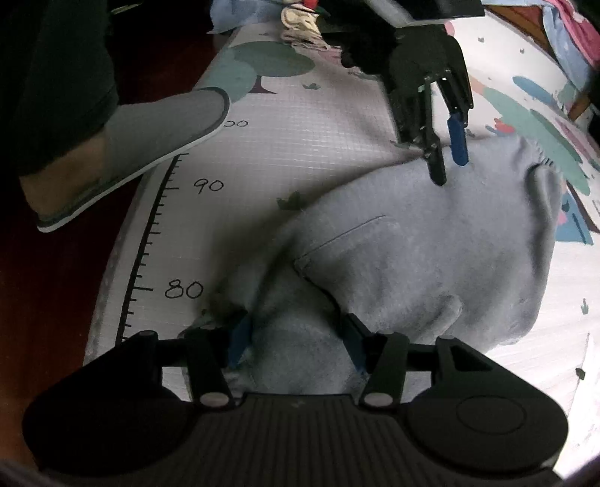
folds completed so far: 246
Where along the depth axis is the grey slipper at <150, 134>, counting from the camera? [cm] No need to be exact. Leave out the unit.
23

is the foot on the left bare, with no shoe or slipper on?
no, it's in a slipper

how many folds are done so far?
246 folds

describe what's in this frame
A gripper is at a crumpled grey garment on a white printed play mat, with a second gripper reaching in from the top and someone's slippered foot at the left.

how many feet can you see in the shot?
one

